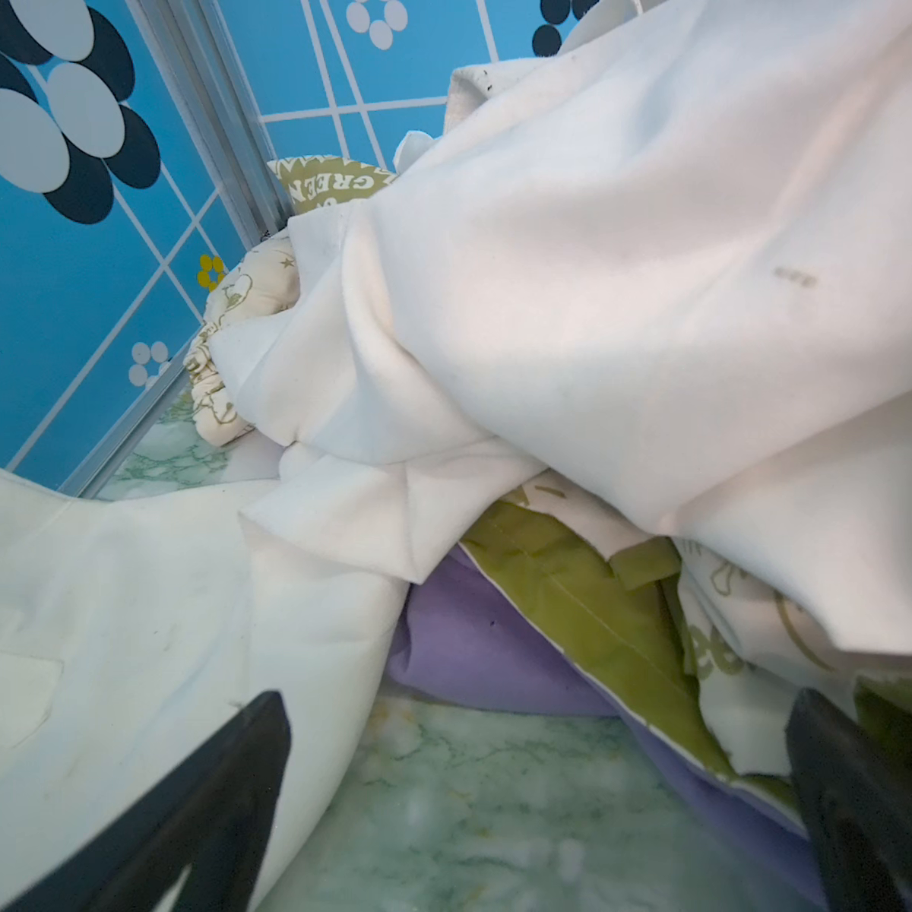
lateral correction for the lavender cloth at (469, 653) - left
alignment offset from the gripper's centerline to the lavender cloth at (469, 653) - left by 0.014 meters; down by 0.036 meters
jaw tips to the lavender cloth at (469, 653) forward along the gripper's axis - 0.047 meters
